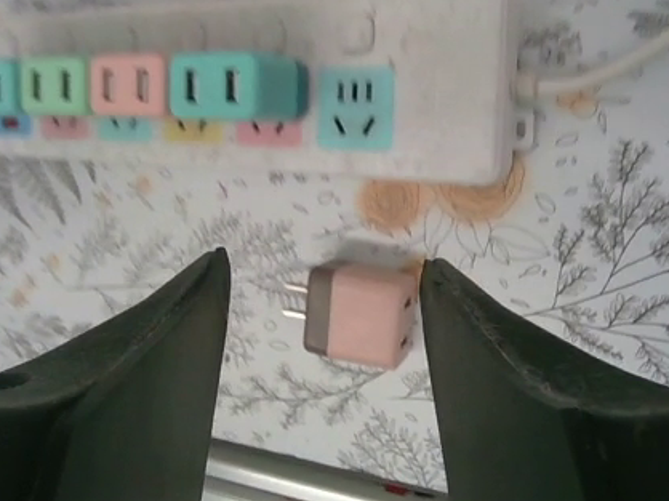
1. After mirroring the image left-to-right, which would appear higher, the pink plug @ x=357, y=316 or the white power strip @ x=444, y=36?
the white power strip
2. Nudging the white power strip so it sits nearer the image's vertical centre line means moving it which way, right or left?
left
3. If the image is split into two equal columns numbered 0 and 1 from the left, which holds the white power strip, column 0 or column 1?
column 1
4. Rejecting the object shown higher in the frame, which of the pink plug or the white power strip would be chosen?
the pink plug
